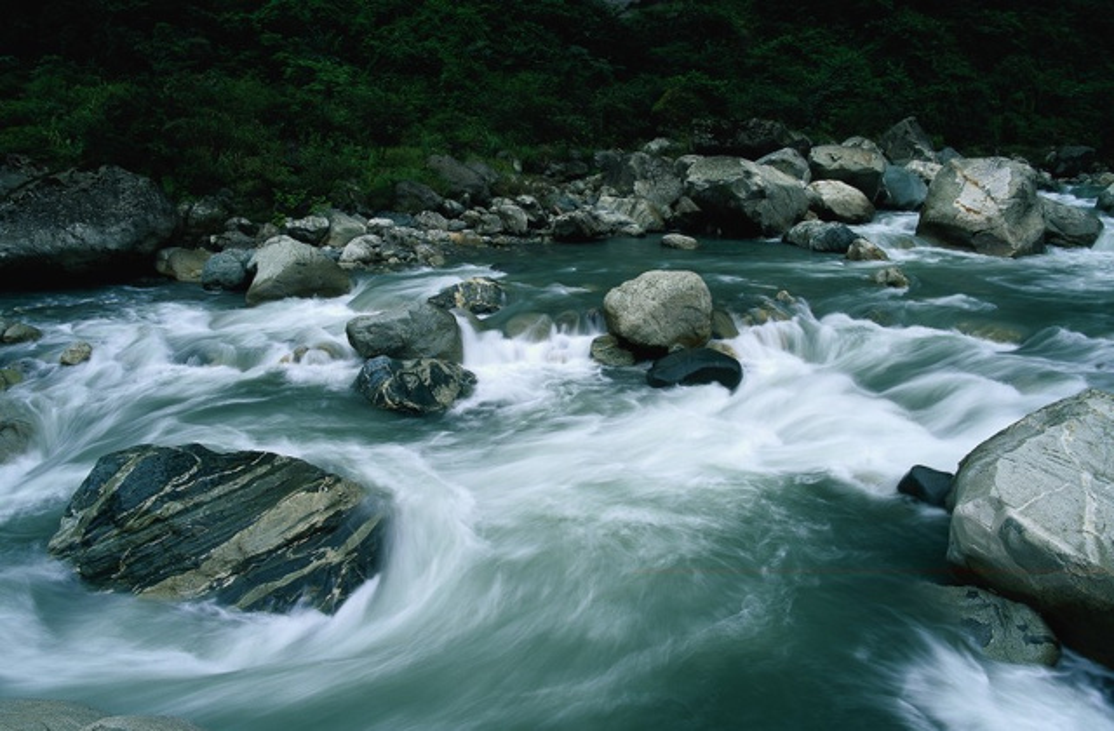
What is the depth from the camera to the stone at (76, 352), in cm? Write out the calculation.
Edges: (59, 358), (93, 348)
Actual size across the view ≈ 40.8 cm
Apparent size = √((93 - 59)² + (358 - 348)²) = 35 px
Focal length ≈ 730 px
Depth = focal length · actual size / apparent size = 730 · 40.8 / 35 = 851.0 cm
